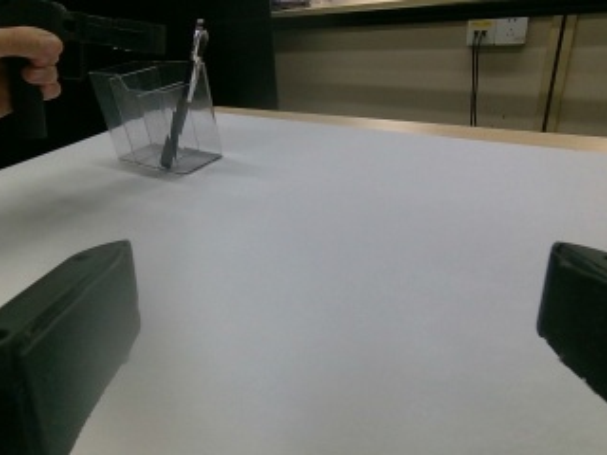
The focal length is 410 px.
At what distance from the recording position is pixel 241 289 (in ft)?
0.837

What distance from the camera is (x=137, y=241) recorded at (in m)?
0.318

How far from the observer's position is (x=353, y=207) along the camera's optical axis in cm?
32.7

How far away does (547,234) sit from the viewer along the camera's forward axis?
0.879ft

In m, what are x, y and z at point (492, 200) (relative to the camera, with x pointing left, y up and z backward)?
(-0.143, 0.021, -0.313)

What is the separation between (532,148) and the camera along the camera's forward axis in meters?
0.386

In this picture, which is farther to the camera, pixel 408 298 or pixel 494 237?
pixel 494 237

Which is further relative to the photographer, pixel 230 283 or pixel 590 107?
pixel 590 107

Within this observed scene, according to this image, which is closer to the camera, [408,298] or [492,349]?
[492,349]

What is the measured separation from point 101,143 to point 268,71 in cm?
93.1

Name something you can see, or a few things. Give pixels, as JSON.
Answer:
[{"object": "clear plastic holder", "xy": [158, 118]}]

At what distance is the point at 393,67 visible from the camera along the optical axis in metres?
1.493

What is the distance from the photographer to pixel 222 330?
22.6cm

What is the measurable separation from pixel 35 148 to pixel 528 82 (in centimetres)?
138.1

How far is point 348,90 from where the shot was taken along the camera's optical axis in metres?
1.627

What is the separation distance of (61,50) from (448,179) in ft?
1.083

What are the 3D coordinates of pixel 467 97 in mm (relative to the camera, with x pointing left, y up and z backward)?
(-564, 447, -1419)

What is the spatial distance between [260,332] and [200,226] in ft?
0.444
